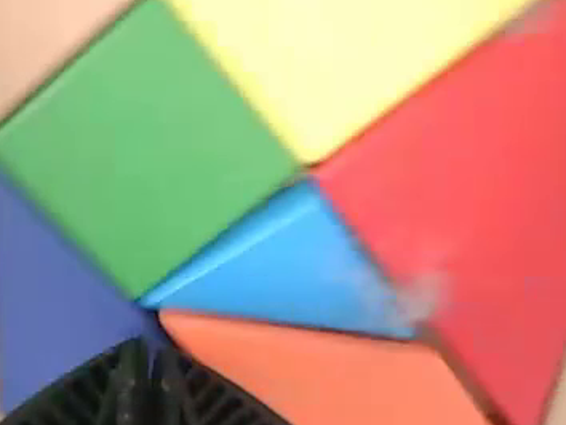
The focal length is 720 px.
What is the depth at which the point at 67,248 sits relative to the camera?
0.389 feet

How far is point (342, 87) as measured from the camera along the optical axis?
4.44 inches

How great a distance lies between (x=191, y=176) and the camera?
0.12m

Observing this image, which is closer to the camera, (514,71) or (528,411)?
(514,71)

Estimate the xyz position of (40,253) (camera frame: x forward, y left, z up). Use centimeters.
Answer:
(11.9, 4.1, -0.7)

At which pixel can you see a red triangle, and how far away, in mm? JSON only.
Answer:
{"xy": [494, 221], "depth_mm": 125}

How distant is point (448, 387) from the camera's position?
13.4 centimetres

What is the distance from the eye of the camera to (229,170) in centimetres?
11.6

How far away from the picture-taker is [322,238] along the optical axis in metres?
0.12

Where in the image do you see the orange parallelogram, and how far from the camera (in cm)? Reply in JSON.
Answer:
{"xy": [338, 405], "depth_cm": 13.4}

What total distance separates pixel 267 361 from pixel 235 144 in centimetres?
4.1

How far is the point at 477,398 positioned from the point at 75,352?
0.249ft

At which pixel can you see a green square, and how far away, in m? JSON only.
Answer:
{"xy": [143, 147], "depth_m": 0.113}

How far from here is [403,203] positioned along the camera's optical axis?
12.2cm

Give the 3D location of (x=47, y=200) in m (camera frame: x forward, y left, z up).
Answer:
(0.115, 0.038, 0.002)

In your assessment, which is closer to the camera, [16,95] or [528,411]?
[16,95]

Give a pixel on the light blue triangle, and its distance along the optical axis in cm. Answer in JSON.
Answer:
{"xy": [274, 274], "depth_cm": 12.4}

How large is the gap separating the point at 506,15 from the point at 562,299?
5.1cm

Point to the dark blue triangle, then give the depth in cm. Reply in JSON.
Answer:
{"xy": [48, 307], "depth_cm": 12.3}

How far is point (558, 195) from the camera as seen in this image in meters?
0.12

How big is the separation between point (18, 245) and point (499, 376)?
0.09m
